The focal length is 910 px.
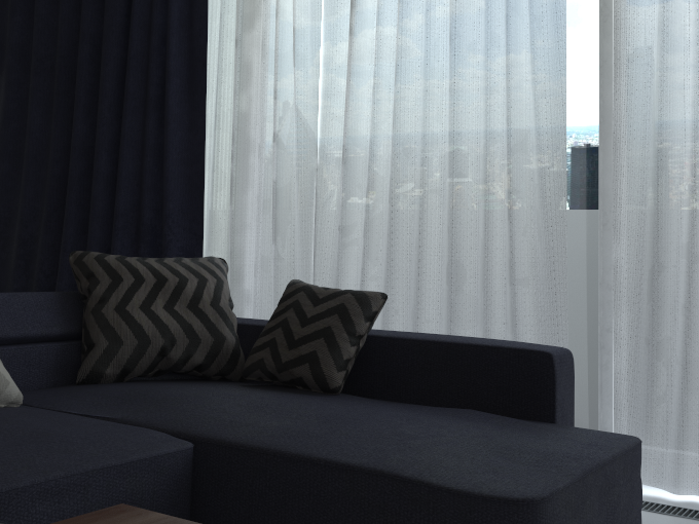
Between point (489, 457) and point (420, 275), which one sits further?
point (420, 275)

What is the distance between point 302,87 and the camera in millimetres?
3971

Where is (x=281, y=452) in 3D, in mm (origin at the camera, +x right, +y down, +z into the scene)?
(-160, 440, 2167)

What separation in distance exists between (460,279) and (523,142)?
581 millimetres

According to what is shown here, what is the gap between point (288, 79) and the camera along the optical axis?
13.2 ft

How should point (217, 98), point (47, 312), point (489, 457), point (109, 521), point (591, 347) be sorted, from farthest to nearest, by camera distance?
1. point (217, 98)
2. point (591, 347)
3. point (47, 312)
4. point (489, 457)
5. point (109, 521)

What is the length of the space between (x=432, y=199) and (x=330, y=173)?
51 centimetres

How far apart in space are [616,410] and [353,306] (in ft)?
3.24

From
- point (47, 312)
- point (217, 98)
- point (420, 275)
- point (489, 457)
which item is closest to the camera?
point (489, 457)

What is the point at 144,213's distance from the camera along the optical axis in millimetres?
4360

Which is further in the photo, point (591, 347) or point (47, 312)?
point (591, 347)

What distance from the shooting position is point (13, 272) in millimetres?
4852

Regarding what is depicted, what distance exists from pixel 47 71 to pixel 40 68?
0.04 metres

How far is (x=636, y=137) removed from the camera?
125 inches

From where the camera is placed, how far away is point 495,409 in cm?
278

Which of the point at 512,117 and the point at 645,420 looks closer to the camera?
the point at 645,420

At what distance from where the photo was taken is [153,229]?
14.4ft

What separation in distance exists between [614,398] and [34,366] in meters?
1.93

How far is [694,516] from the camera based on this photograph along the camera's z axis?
289cm

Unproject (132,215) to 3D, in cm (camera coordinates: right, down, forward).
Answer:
(-107, -23, 443)

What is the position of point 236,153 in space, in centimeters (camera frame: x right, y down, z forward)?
(-52, -50, 412)

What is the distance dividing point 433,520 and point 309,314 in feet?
3.82

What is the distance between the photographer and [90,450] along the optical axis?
2081 mm
